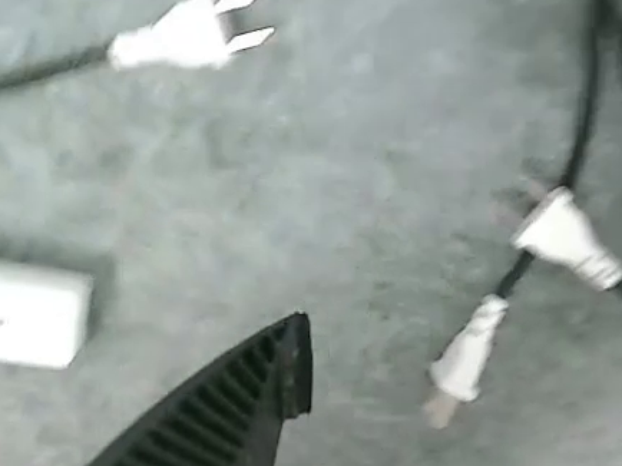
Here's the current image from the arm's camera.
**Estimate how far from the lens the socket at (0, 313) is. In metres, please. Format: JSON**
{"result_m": 0.256}

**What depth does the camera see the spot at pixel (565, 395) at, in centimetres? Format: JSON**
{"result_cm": 26.2}

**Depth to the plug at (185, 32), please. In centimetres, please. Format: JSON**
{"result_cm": 23.3}

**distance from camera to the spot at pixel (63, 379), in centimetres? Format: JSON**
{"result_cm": 27.2}

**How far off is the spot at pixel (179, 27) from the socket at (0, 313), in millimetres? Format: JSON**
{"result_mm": 127}

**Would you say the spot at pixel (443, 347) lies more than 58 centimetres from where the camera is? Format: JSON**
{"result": false}

